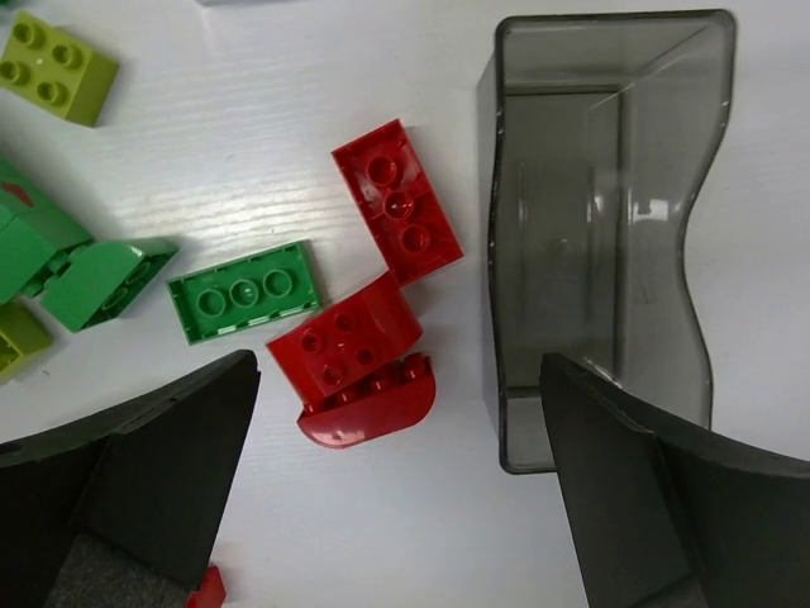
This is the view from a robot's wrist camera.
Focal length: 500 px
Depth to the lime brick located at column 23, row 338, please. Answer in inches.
8.7 inches.
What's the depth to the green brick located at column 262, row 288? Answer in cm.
22.9 centimeters.
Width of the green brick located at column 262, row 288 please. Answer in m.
0.031 meters.
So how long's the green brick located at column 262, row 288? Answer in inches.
2.5 inches.
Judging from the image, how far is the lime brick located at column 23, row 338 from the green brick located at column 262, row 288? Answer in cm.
10.8 centimeters.
